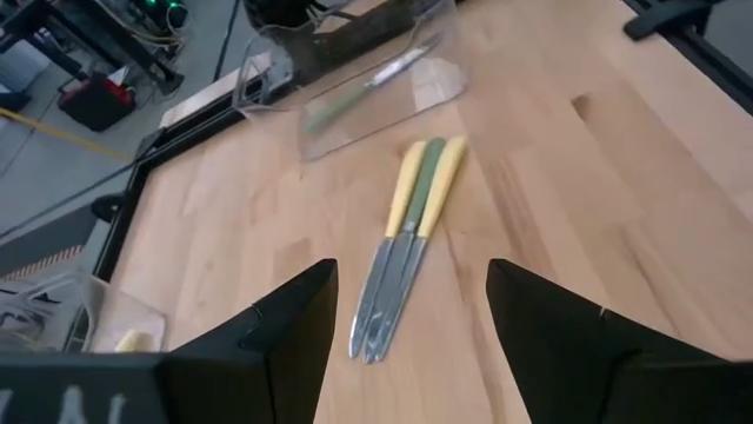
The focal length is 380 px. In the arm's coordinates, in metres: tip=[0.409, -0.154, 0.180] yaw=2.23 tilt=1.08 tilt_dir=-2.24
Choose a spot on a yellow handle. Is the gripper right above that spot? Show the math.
Yellow handle: pixel (414, 154)
Where the gripper would land: (517, 408)
Offset right in the picture ≈ -0.048 m
Offset up in the picture ≈ 0.241 m
Picture right, in the arm's axes = (cos(yaw), sin(yaw)) = (cos(2.23), sin(2.23)) = (-0.612, 0.790)
Picture up, in the arm's axes = (-sin(yaw), cos(yaw)) = (-0.790, -0.612)
Move = offset right × picture right + offset up × picture up = -0.048 × (-0.612, 0.790) + 0.241 × (-0.790, -0.612) = (-0.161, -0.185) m
New position = tip + move = (0.409, -0.154) + (-0.161, -0.185) = (0.248, -0.339) m
Distance to move = √((-0.161)² + (-0.185)²) = 0.245 m
Lined up (within 0.02 m)? 0.245 ≥ 0.02, so no
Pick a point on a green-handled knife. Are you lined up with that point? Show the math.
Green-handled knife: pixel (404, 240)
Where the gripper would land: (517, 408)
Offset right in the picture ≈ -0.068 m
Offset up in the picture ≈ 0.145 m
Picture right, in the arm's axes = (cos(yaw), sin(yaw)) = (cos(2.23), sin(2.23)) = (-0.612, 0.790)
Picture up, in the arm's axes = (-sin(yaw), cos(yaw)) = (-0.790, -0.612)
Move = offset right × picture right + offset up × picture up = -0.068 × (-0.612, 0.790) + 0.145 × (-0.790, -0.612) = (-0.073, -0.142) m
New position = tip + move = (0.409, -0.154) + (-0.073, -0.142) = (0.336, -0.296) m
Distance to move = √((-0.073)² + (-0.142)²) = 0.160 m
Lined up (within 0.02 m)? 0.160 ≥ 0.02, so no
